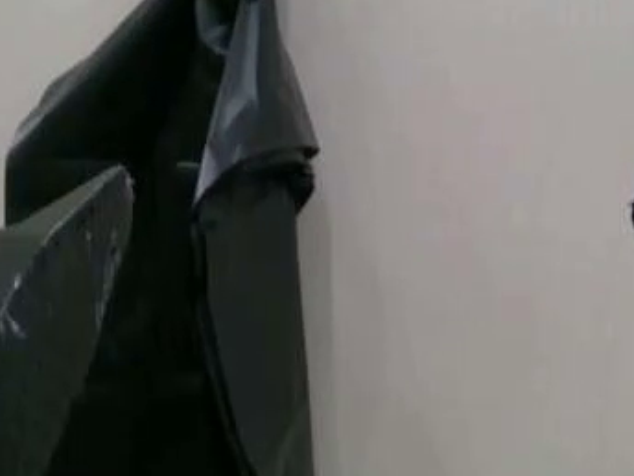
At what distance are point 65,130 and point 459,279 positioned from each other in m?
0.273

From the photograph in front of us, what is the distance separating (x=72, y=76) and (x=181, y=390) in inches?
7.06

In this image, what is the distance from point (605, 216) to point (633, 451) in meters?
0.112

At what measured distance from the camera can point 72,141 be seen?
1.307ft

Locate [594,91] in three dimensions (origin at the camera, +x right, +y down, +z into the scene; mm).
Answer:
(172, -68, 364)

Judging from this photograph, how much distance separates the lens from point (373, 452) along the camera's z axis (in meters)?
0.429

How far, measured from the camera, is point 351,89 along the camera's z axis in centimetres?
40.7

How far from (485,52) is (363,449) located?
22.0 cm

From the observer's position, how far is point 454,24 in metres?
0.383

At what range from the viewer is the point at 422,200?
1.314ft

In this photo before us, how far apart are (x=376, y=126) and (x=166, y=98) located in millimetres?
148

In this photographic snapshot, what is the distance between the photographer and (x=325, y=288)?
0.429m

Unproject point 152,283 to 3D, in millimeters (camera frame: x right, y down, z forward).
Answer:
(-116, 23, 423)

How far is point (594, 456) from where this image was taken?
38.6cm

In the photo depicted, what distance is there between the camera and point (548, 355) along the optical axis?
1.273ft

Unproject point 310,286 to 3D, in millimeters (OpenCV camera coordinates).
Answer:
(-5, 26, 433)

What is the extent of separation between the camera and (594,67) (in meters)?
0.363

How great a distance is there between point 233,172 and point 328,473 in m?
0.192
